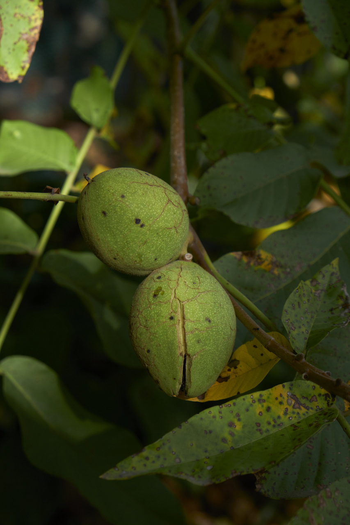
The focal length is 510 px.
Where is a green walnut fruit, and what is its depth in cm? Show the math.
Position in the image: (183, 327)
Opposite edges: (174, 261), (190, 397)
Size in the image = sqrt((190 - 174)^2 + (397 - 261)^2) = 137 px
Real size ≈ 5.2 cm
Distance from the camera = focal length * real size / size in the image = 510 * 5.2 / 137 = 19.4 cm
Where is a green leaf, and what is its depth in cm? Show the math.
Position in the image: (235, 436)
Opposite edges: (108, 479), (331, 401)
Size in the image = sqrt((331 - 108)^2 + (479 - 401)^2) = 236 px
Real size ≈ 8.6 cm
Distance from the camera = focal length * real size / size in the image = 510 * 8.6 / 236 = 18.6 cm
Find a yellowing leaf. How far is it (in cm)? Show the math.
Position in the image: (244, 369)
Opposite edges: (187, 400), (284, 337)
Size in the image = sqrt((284 - 187)^2 + (400 - 337)^2) = 116 px
Real size ≈ 4.7 cm
Distance from the camera = focal length * real size / size in the image = 510 * 4.7 / 116 = 20.7 cm
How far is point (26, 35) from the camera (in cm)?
23.0
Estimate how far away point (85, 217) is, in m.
0.20
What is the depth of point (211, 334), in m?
0.19
